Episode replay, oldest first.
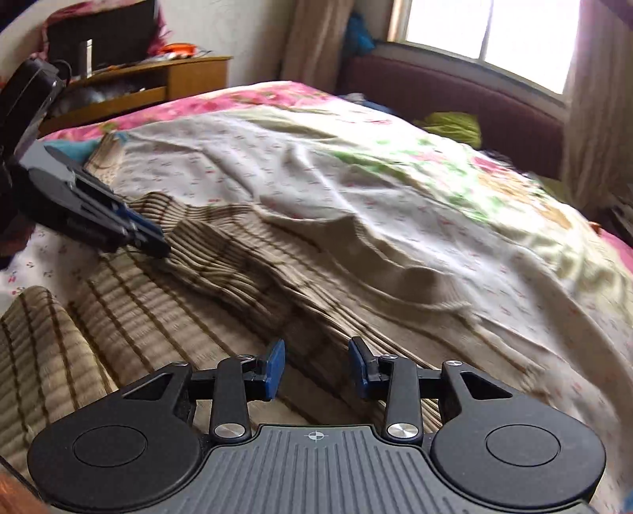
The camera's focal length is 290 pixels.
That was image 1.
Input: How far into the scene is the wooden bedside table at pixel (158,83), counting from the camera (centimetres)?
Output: approximately 104.4 centimetres
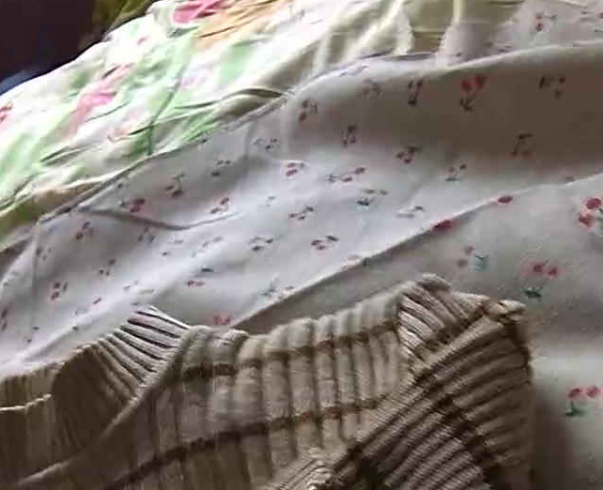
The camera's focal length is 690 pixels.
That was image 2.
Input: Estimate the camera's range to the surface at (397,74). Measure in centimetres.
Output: approximately 35.5 centimetres
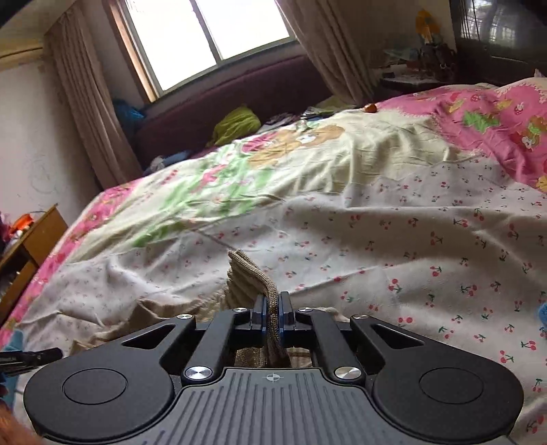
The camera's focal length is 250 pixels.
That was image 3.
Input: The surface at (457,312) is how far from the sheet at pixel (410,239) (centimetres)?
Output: approximately 9.8 centimetres
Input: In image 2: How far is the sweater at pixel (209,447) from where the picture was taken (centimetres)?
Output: approximately 23.2 centimetres
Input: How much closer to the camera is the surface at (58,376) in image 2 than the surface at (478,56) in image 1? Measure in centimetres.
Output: 118.1 centimetres
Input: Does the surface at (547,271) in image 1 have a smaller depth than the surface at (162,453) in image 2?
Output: no
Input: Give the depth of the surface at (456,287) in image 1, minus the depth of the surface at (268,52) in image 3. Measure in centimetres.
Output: -135.1 centimetres
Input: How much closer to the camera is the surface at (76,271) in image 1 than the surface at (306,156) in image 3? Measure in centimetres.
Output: 33.0 centimetres
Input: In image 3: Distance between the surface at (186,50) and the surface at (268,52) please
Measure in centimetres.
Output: approximately 78.6 centimetres
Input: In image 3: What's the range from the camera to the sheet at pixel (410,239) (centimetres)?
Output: approximately 25.0 centimetres
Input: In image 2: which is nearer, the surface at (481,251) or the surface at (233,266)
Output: the surface at (481,251)
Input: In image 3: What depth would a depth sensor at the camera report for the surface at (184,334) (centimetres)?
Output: approximately 7.6 centimetres
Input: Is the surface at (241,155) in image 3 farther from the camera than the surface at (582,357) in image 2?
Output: yes
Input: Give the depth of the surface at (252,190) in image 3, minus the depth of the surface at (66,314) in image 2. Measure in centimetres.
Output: 10.7 centimetres
